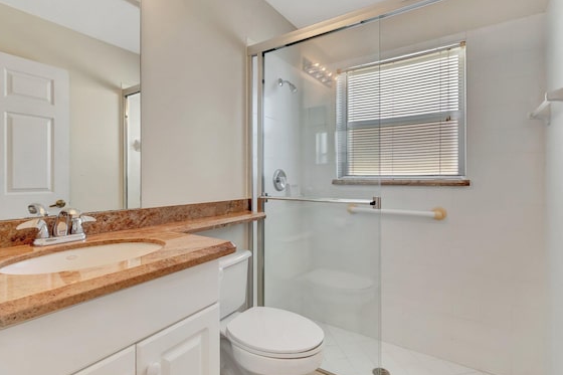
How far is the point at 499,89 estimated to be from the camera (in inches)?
67.8

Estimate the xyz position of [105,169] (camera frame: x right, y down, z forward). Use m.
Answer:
(-0.72, -0.07, 1.20)

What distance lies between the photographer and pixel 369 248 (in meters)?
1.86

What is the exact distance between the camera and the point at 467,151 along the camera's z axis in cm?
183

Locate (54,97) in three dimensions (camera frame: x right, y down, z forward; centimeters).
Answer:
(-82, -33, 106)

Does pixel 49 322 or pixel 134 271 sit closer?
pixel 49 322

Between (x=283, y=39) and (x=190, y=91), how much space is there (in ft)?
2.25

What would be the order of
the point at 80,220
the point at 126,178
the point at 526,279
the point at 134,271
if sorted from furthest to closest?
1. the point at 526,279
2. the point at 126,178
3. the point at 80,220
4. the point at 134,271

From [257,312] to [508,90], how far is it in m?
1.89

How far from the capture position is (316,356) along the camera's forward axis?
128 centimetres

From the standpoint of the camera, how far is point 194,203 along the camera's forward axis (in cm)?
157

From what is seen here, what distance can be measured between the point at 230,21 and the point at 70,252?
59.8 inches

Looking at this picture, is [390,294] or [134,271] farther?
[390,294]

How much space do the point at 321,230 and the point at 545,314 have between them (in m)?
1.30

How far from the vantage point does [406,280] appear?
2.05 metres

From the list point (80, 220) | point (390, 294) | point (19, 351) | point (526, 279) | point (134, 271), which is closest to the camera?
point (19, 351)

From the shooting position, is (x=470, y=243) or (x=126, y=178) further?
(x=470, y=243)

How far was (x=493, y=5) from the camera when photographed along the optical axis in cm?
172

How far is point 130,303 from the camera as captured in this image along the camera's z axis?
722mm

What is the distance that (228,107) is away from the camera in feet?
5.87

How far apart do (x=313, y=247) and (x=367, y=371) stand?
770 mm

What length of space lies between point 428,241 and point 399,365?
31.4 inches

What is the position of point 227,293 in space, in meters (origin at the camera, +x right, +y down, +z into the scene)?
(-0.27, 0.54, 1.52)
